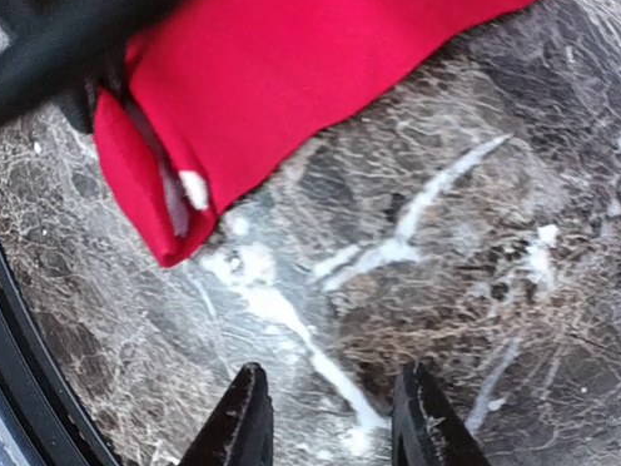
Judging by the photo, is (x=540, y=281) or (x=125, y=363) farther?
(x=125, y=363)

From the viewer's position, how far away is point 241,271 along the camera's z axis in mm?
131

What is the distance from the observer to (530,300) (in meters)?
0.115

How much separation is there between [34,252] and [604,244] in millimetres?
204

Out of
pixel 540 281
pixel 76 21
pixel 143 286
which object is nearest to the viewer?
pixel 76 21

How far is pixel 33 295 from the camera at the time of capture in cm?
14.9

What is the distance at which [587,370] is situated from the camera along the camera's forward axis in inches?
4.38

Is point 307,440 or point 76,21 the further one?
point 307,440

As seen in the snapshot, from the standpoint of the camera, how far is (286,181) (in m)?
0.127

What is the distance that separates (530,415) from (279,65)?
0.436ft

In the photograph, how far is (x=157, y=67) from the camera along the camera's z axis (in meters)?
0.126

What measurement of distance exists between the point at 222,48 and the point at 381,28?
0.159 ft

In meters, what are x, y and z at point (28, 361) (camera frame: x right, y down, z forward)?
(-0.122, 0.054, 0.152)

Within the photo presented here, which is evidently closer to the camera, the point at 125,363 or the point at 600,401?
the point at 600,401

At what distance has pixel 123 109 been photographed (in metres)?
0.123

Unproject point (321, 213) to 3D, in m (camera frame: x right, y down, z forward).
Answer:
(0.003, -0.006, 0.126)

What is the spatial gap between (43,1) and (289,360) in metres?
0.122

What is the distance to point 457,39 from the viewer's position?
11.6 centimetres

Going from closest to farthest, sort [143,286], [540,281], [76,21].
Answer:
[76,21], [540,281], [143,286]

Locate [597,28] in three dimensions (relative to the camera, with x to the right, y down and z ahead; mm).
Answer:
(92, -67, 107)

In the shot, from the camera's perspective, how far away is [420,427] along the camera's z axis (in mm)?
60

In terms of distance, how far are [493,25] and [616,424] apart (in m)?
0.137

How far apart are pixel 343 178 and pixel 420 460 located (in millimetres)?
83
